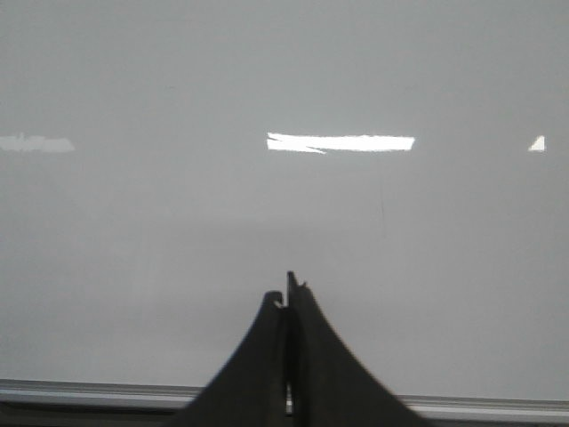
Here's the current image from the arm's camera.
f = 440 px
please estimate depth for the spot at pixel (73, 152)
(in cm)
36 cm or so.
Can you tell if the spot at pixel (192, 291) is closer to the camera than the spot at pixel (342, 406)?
No
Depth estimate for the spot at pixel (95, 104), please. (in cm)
Maybe 36 cm.
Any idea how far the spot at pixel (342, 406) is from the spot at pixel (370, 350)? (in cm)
Best guess: 31 cm.
